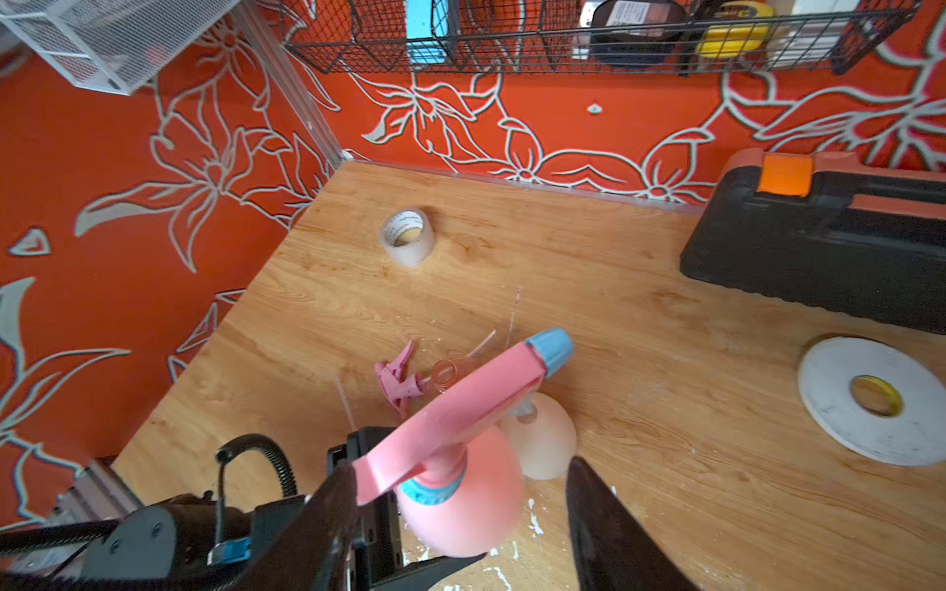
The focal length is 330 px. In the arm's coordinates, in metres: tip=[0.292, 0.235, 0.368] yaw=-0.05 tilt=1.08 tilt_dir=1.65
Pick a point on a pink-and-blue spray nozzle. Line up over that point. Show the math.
Pink-and-blue spray nozzle: pixel (476, 398)
Spot straight below the gripper: (519, 508)
Error right in the picture ~ 0.002 m
Error up in the picture ~ 0.024 m
Picture right, in the arm's axes = (cos(yaw), sin(yaw)) = (cos(-0.05), sin(-0.05)) = (0.999, -0.050)
Picture up, in the arm's axes = (-sin(yaw), cos(yaw)) = (0.050, 0.999)
Move = error right * picture right + error up * picture up = 0.002 * (0.999, -0.050) + 0.024 * (0.050, 0.999) = (0.003, 0.024) m
Goal = tip + move = (0.292, 0.235) + (0.003, 0.024) = (0.295, 0.259) m
Length of the move = sqrt(0.003**2 + 0.024**2) = 0.024 m
Lined up before the move (within 0.02 m)? 0.024 >= 0.02, so no
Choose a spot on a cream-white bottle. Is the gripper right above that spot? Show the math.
Cream-white bottle: pixel (542, 439)
Spot straight below the gripper: (519, 508)
Error right in the picture ~ 0.017 m
Error up in the picture ~ 0.055 m
Picture right, in the arm's axes = (cos(yaw), sin(yaw)) = (cos(-0.05), sin(-0.05)) = (0.999, -0.050)
Picture up, in the arm's axes = (-sin(yaw), cos(yaw)) = (0.050, 0.999)
Move = error right * picture right + error up * picture up = 0.017 * (0.999, -0.050) + 0.055 * (0.050, 0.999) = (0.020, 0.054) m
Goal = tip + move = (0.292, 0.235) + (0.020, 0.054) = (0.312, 0.289) m
Length of the move = sqrt(0.020**2 + 0.054**2) = 0.058 m
Lined up (within 0.02 m)? 0.058 >= 0.02, so no
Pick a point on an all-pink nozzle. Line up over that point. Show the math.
All-pink nozzle: pixel (396, 381)
Spot straight below the gripper: (519, 508)
Error right in the picture ~ -0.185 m
Error up in the picture ~ 0.159 m
Picture right, in the arm's axes = (cos(yaw), sin(yaw)) = (cos(-0.05), sin(-0.05)) = (0.999, -0.050)
Picture up, in the arm's axes = (-sin(yaw), cos(yaw)) = (0.050, 0.999)
Move = error right * picture right + error up * picture up = -0.185 * (0.999, -0.050) + 0.159 * (0.050, 0.999) = (-0.177, 0.168) m
Goal = tip + move = (0.292, 0.235) + (-0.177, 0.168) = (0.115, 0.403) m
Length of the move = sqrt((-0.177)**2 + 0.168**2) = 0.244 m
Lined up before the move (within 0.02 m)? 0.244 >= 0.02, so no
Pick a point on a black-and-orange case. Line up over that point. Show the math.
Black-and-orange case: pixel (820, 246)
Spot straight below the gripper: (519, 508)
Error right in the picture ~ 0.303 m
Error up in the picture ~ 0.204 m
Picture right, in the arm's axes = (cos(yaw), sin(yaw)) = (cos(-0.05), sin(-0.05)) = (0.999, -0.050)
Picture up, in the arm's axes = (-sin(yaw), cos(yaw)) = (0.050, 0.999)
Move = error right * picture right + error up * picture up = 0.303 * (0.999, -0.050) + 0.204 * (0.050, 0.999) = (0.313, 0.189) m
Goal = tip + move = (0.292, 0.235) + (0.313, 0.189) = (0.605, 0.424) m
Length of the move = sqrt(0.313**2 + 0.189**2) = 0.366 m
Lined up before the move (within 0.02 m)? 0.366 >= 0.02, so no
